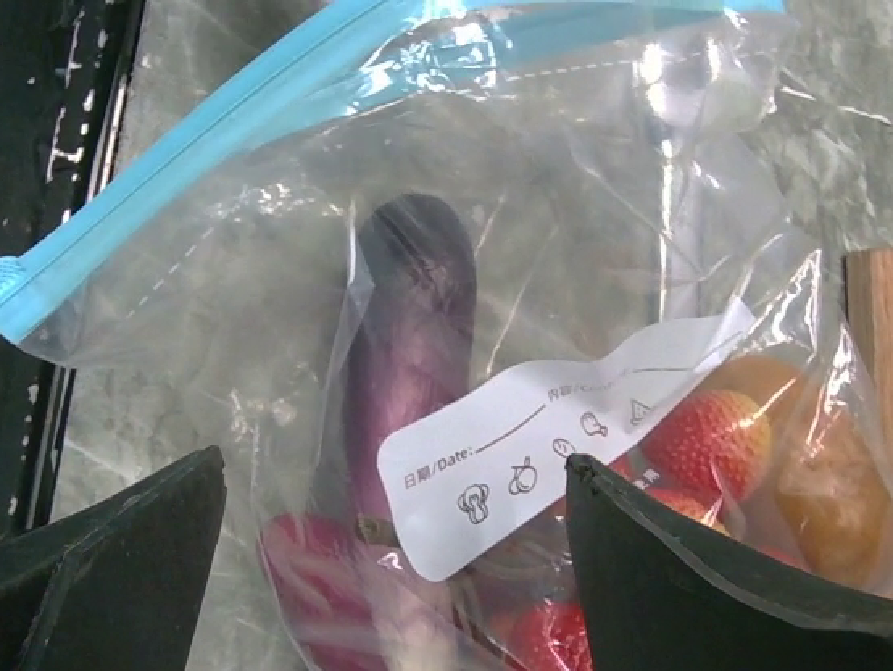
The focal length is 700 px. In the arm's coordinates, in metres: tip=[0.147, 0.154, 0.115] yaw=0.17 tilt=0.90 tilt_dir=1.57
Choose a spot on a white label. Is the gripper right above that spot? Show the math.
White label: pixel (471, 463)
Spot straight below the gripper: (381, 466)
Gap right in the image ≈ 0.024 m
Gap up in the image ≈ -0.001 m
Image right, in the arm's axes = (cos(yaw), sin(yaw)) = (cos(0.17), sin(0.17)) = (0.986, 0.169)
Image up, in the arm's axes = (-sin(yaw), cos(yaw)) = (-0.169, 0.986)
Move = gap right * image right + gap up * image up = 0.024 * (0.986, 0.169) + (-0.001) * (-0.169, 0.986) = (0.024, 0.003) m
Goal = tip + move = (0.147, 0.154) + (0.024, 0.003) = (0.171, 0.157) m
Length of the move = sqrt(0.024^2 + 0.003^2) = 0.024 m
Lined up (within 0.02 m)? 0.024 >= 0.02, so no
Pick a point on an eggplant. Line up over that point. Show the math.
Eggplant: pixel (410, 354)
Spot straight below the gripper: (381, 466)
Gap right in the image ≈ 0.017 m
Gap up in the image ≈ 0.029 m
Image right, in the arm's axes = (cos(yaw), sin(yaw)) = (cos(0.17), sin(0.17)) = (0.986, 0.169)
Image up, in the arm's axes = (-sin(yaw), cos(yaw)) = (-0.169, 0.986)
Move = gap right * image right + gap up * image up = 0.017 * (0.986, 0.169) + 0.029 * (-0.169, 0.986) = (0.012, 0.031) m
Goal = tip + move = (0.147, 0.154) + (0.012, 0.031) = (0.159, 0.185) m
Length of the move = sqrt(0.012^2 + 0.031^2) = 0.033 m
Already lined up (within 0.02 m)? 0.033 >= 0.02, so no
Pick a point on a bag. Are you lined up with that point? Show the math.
Bag: pixel (376, 307)
Spot straight below the gripper: (381, 466)
Gap right in the image ≈ 0.007 m
Gap up in the image ≈ 0.043 m
Image right, in the arm's axes = (cos(yaw), sin(yaw)) = (cos(0.17), sin(0.17)) = (0.986, 0.169)
Image up, in the arm's axes = (-sin(yaw), cos(yaw)) = (-0.169, 0.986)
Move = gap right * image right + gap up * image up = 0.007 * (0.986, 0.169) + 0.043 * (-0.169, 0.986) = (0.000, 0.044) m
Goal = tip + move = (0.147, 0.154) + (0.000, 0.044) = (0.147, 0.198) m
Length of the move = sqrt(0.000^2 + 0.044^2) = 0.044 m
Lined up (within 0.02 m)? 0.044 >= 0.02, so no
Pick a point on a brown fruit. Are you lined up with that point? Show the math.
Brown fruit: pixel (832, 499)
Spot straight below the gripper: (381, 466)
Gap right in the image ≈ 0.144 m
Gap up in the image ≈ -0.016 m
Image right, in the arm's axes = (cos(yaw), sin(yaw)) = (cos(0.17), sin(0.17)) = (0.986, 0.169)
Image up, in the arm's axes = (-sin(yaw), cos(yaw)) = (-0.169, 0.986)
Move = gap right * image right + gap up * image up = 0.144 * (0.986, 0.169) + (-0.016) * (-0.169, 0.986) = (0.145, 0.009) m
Goal = tip + move = (0.147, 0.154) + (0.145, 0.009) = (0.292, 0.163) m
Length of the move = sqrt(0.145^2 + 0.009^2) = 0.145 m
Lined up (within 0.02 m)? 0.145 >= 0.02, so no
